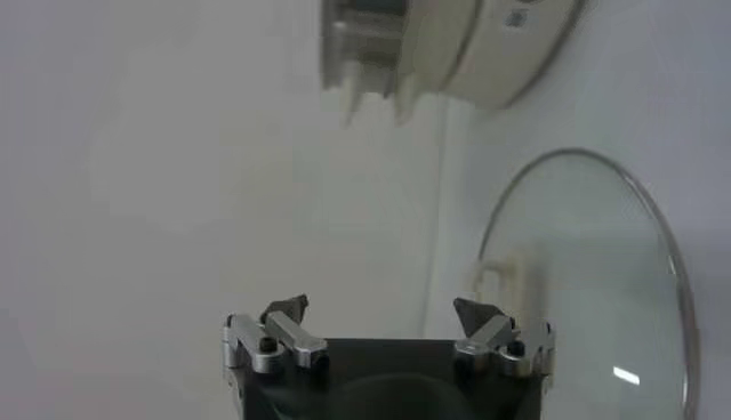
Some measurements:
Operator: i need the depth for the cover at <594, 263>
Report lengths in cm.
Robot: 28 cm
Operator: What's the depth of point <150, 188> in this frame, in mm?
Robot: 672 mm
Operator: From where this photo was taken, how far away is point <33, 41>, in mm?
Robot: 652 mm
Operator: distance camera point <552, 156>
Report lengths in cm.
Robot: 34 cm
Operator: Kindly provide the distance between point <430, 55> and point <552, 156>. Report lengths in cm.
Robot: 15 cm
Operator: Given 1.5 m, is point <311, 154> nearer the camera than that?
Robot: Yep
